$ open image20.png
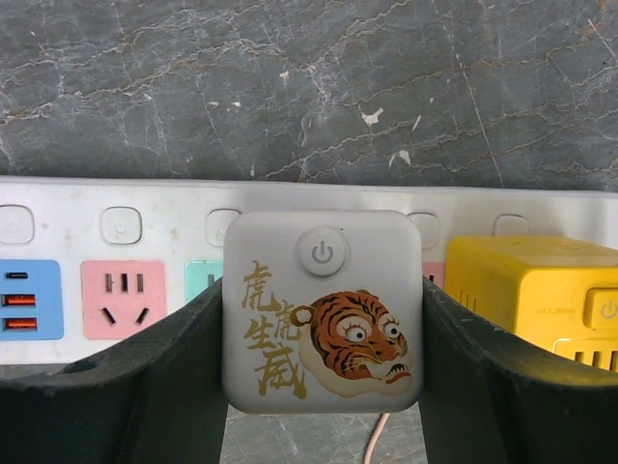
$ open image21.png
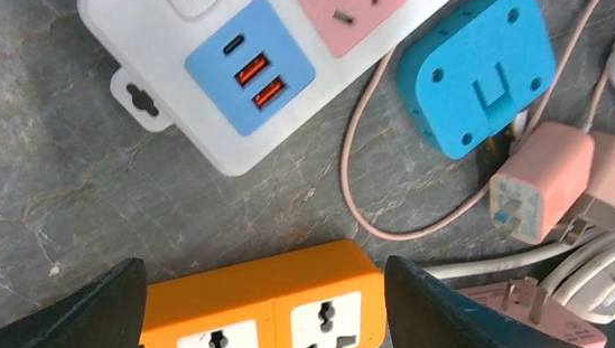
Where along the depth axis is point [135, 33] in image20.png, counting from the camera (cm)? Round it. 19 cm.
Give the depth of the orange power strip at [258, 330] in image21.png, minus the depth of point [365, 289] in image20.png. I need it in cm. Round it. 9 cm.
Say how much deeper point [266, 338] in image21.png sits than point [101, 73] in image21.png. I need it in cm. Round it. 3 cm.
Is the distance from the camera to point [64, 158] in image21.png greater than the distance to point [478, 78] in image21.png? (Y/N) N.
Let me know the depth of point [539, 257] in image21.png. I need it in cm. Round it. 29 cm.
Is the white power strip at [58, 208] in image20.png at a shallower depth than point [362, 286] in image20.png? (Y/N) N.
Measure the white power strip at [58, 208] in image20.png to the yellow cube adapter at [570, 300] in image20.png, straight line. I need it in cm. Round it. 19 cm.
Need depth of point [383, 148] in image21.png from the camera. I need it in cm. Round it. 23 cm.
